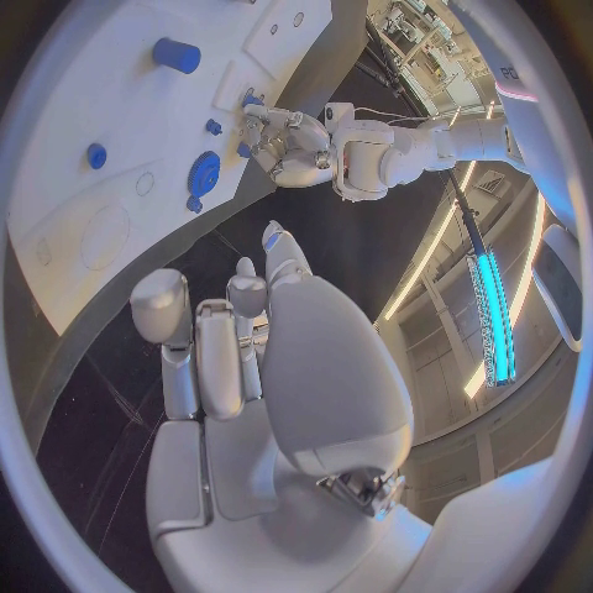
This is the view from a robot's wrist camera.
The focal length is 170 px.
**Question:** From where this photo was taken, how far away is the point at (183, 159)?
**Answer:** ~0.16 m

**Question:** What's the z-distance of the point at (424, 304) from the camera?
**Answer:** ~2.51 m

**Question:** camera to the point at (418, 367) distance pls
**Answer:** ~2.38 m

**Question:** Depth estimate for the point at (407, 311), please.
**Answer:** ~2.73 m

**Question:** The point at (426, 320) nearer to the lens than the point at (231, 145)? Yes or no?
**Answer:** no

